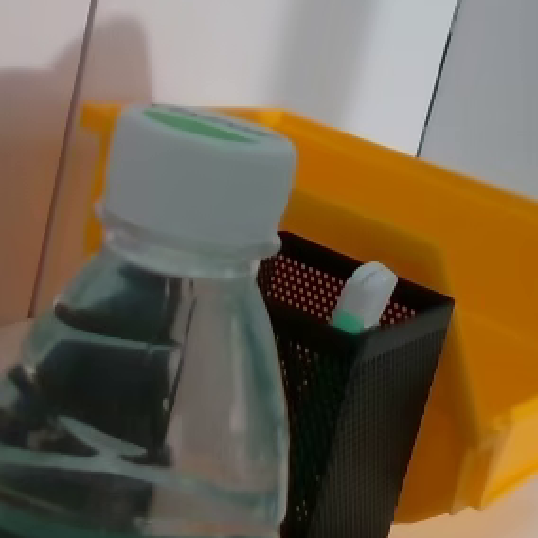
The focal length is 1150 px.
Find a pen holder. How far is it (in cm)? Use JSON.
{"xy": [358, 387], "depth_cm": 33.1}
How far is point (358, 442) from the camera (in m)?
0.34
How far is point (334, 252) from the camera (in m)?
0.40
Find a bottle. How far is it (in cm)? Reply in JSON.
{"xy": [118, 510], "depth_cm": 19.2}
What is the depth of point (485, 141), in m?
0.88
